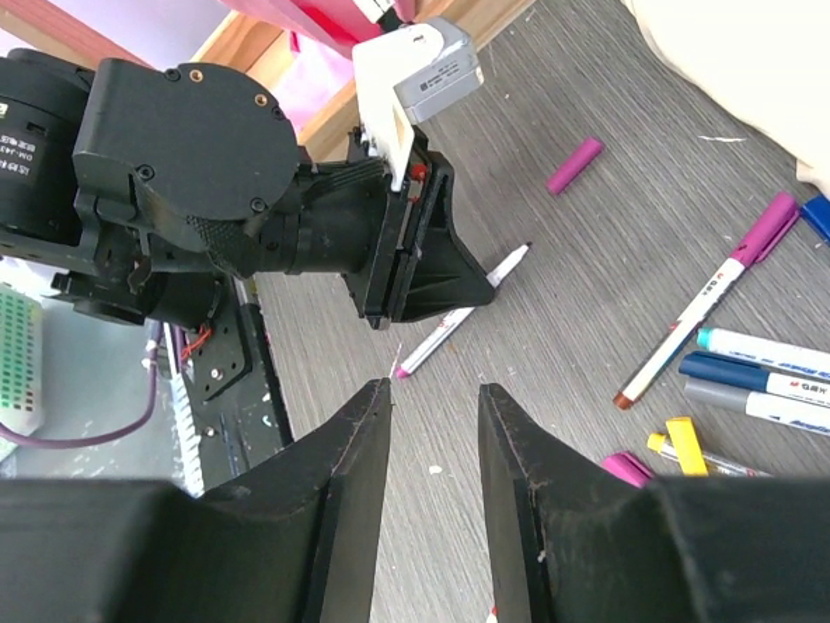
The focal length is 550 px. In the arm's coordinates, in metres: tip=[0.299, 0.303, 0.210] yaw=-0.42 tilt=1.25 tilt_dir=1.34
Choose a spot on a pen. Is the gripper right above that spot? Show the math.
Pen: at (780, 215)
Spot straight below the gripper: (614, 453)
Gap right in the picture ≈ 0.102 m
Gap up in the picture ≈ 0.113 m
Picture right, in the arm's axes = (cos(yaw), sin(yaw)) = (cos(-0.42), sin(-0.42)) = (0.913, -0.408)
Picture up, in the arm's axes = (-sin(yaw), cos(yaw)) = (0.408, 0.913)
Move = gap right × picture right + gap up × picture up = 0.102 × (0.913, -0.408) + 0.113 × (0.408, 0.913) = (0.139, 0.062) m
Target = tip + move = (0.299, 0.303) + (0.139, 0.062) = (0.438, 0.365) m
Distance to move = √(0.139² + 0.062²) = 0.152 m
Lined up (within 0.02 m)? 0.152 ≥ 0.02, so no
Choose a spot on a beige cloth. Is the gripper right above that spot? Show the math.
Beige cloth: at (795, 58)
Spot straight below the gripper: (614, 453)
Gap right in the picture ≈ 0.119 m
Gap up in the picture ≈ 0.177 m
Picture right, in the arm's axes = (cos(yaw), sin(yaw)) = (cos(-0.42), sin(-0.42)) = (0.913, -0.408)
Picture up, in the arm's axes = (-sin(yaw), cos(yaw)) = (0.408, 0.913)
Move = gap right × picture right + gap up × picture up = 0.119 × (0.913, -0.408) + 0.177 × (0.408, 0.913) = (0.181, 0.113) m
Target = tip + move = (0.299, 0.303) + (0.181, 0.113) = (0.480, 0.416) m
Distance to move = √(0.181² + 0.113²) = 0.213 m
Lined up (within 0.02 m)? 0.213 ≥ 0.02, so no
